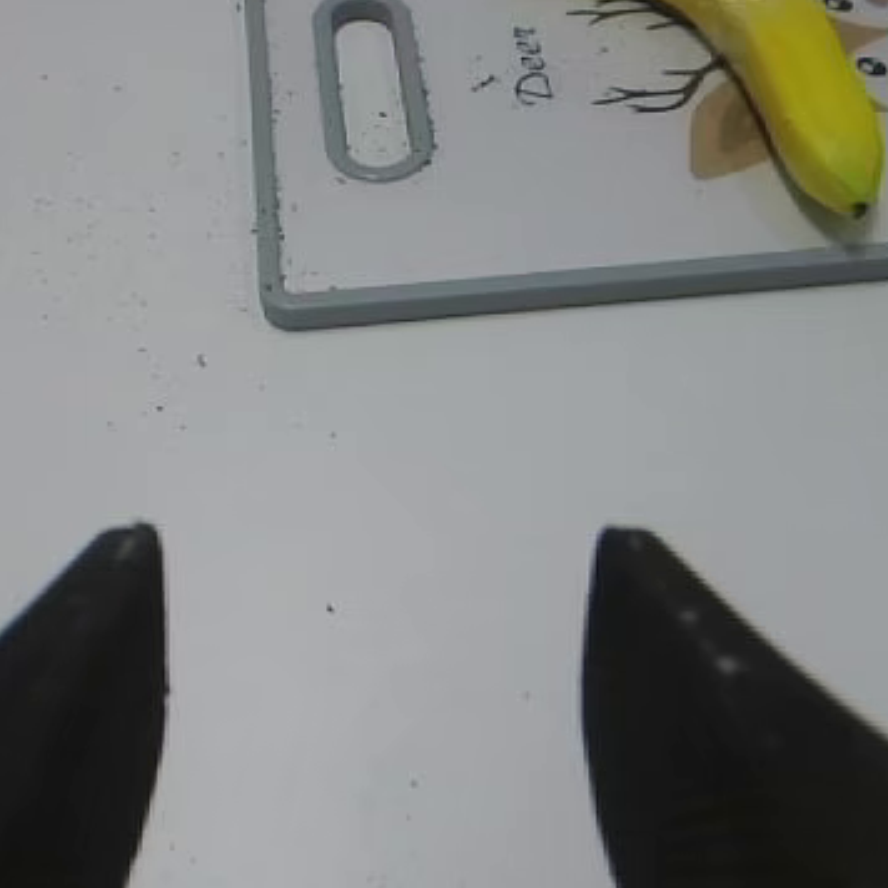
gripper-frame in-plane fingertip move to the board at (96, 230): Left 9.9 cm, then down 6.3 cm
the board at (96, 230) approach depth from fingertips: 32.9 cm
